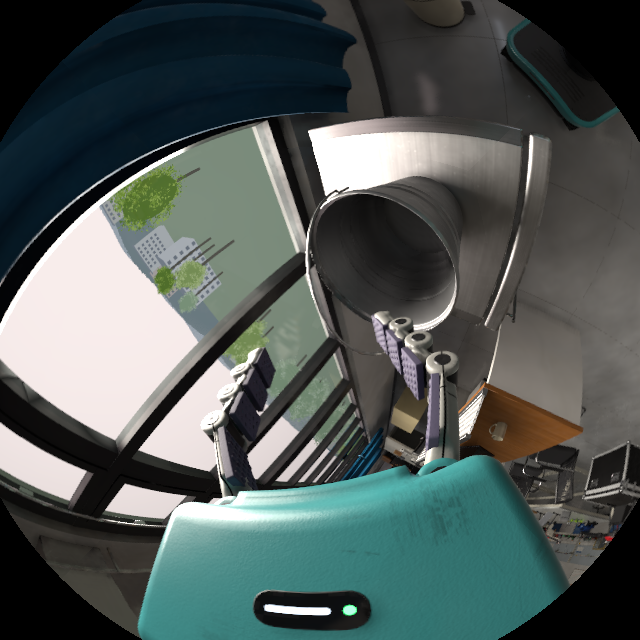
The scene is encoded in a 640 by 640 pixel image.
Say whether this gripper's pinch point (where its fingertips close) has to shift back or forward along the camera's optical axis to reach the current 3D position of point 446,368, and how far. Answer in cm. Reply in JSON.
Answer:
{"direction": "back", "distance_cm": 7.2}

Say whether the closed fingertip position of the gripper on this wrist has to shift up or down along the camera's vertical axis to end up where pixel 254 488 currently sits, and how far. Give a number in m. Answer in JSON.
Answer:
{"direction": "down", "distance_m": 0.043}

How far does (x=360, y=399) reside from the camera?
206.5cm

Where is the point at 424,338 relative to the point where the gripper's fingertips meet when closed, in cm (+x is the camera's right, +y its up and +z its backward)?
(5.1, 1.3, 4.7)

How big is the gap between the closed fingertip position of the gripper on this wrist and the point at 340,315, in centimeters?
101.9

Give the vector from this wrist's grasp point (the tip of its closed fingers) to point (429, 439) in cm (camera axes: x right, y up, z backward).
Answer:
(3.1, -1.3, 9.5)

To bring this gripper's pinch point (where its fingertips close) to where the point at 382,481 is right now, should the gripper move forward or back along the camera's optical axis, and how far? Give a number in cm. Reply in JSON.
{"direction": "back", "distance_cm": 11.0}

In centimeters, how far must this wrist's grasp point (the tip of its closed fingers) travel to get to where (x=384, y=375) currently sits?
241.0

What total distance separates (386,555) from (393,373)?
296.2 centimetres

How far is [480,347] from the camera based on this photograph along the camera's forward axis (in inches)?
62.58

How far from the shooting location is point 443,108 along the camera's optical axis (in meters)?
0.61

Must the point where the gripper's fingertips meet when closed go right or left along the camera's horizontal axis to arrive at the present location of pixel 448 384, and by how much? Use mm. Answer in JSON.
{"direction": "right", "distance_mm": 49}

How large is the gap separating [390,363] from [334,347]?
134.2 centimetres

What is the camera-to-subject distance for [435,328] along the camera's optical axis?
1848mm

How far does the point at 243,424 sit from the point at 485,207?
535 millimetres

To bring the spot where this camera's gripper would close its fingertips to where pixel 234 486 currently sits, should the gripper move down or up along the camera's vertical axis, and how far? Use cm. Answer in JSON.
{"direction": "down", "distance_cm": 3.6}

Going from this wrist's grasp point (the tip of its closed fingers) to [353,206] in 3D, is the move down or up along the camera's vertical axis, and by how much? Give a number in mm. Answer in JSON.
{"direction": "up", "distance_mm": 249}

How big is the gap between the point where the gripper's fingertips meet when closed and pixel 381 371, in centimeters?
219.3

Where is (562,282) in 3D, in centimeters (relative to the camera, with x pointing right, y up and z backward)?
(147.5, 22.8, -73.6)

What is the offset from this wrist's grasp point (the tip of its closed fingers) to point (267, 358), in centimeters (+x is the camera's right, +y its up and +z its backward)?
(-4.0, -0.6, -1.0)
